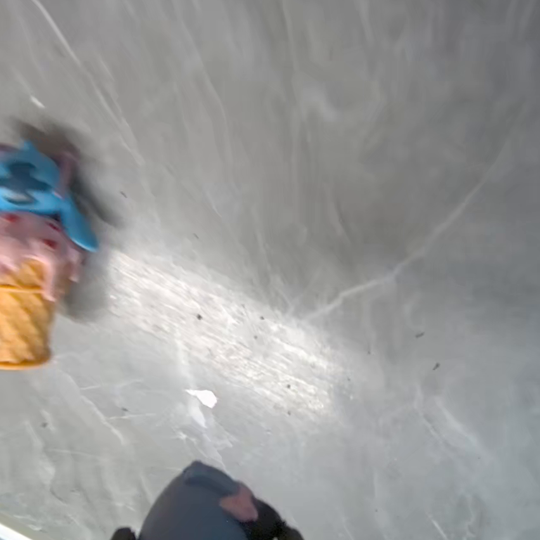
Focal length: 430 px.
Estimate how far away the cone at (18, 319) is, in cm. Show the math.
Actual size ≈ 3.4 cm
Edge pixels: (11, 271), (26, 367)
Apparent size = sqrt((26 - 11)^2 + (367 - 271)^2) = 97 px
Distance = focal length * actual size / apparent size = 430 * 3.4 / 97 = 15.1 cm
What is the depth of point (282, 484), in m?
0.192
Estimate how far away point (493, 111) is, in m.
0.131
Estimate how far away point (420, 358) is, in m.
0.160
